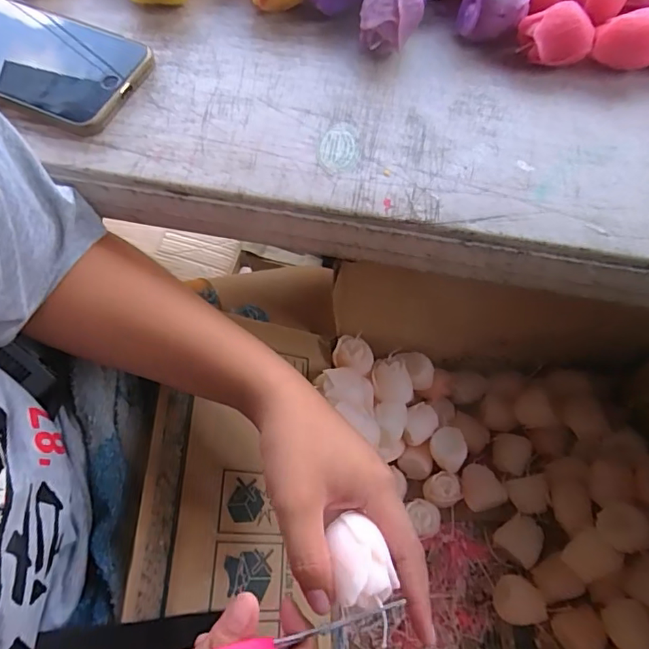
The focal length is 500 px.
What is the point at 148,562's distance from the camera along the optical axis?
1.134 feet

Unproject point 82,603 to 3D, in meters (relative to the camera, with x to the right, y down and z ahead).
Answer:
(-0.176, 0.201, 0.366)

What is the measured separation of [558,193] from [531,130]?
0.050 m

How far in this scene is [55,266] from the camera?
30.0 centimetres

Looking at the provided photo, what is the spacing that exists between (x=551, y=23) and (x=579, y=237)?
14.9 cm

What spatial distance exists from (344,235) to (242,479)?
21.5cm

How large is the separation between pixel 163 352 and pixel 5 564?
5.72 inches

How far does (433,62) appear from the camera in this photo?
13.30 inches

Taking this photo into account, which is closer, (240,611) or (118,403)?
(240,611)

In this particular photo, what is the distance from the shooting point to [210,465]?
0.387 m

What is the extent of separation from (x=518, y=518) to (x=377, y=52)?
0.432m

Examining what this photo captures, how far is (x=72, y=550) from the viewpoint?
0.352 meters

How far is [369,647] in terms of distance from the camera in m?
0.469

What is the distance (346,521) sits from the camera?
0.266 meters

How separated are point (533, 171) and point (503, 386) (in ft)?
0.964

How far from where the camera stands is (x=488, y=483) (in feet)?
1.623

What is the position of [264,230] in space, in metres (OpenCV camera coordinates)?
(-0.038, -0.060, 0.312)

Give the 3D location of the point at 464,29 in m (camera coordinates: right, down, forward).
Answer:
(0.097, -0.206, 0.340)

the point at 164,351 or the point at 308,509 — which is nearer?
the point at 308,509

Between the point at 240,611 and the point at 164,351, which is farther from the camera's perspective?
the point at 164,351

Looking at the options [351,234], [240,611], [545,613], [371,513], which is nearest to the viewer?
[240,611]

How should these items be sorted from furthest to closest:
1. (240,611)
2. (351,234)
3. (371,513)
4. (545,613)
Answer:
(545,613) > (351,234) > (371,513) > (240,611)

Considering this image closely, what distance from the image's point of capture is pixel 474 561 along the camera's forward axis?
1.599 ft
